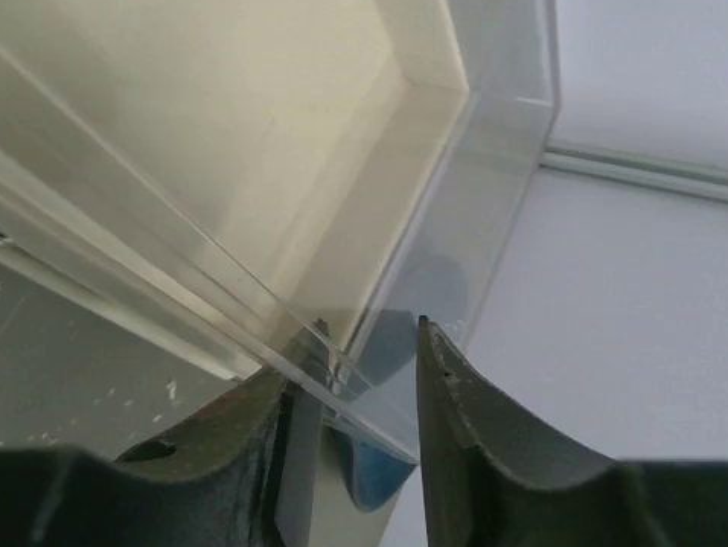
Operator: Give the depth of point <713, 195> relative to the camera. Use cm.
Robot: 58.9 centimetres.
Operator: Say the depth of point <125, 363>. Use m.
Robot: 0.207 metres.
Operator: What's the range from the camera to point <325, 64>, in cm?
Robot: 24.2 centimetres.
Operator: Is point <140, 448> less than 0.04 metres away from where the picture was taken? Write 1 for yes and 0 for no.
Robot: 0
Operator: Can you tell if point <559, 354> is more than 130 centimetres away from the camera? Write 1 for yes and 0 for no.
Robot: 0
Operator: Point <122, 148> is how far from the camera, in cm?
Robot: 17.1 centimetres.
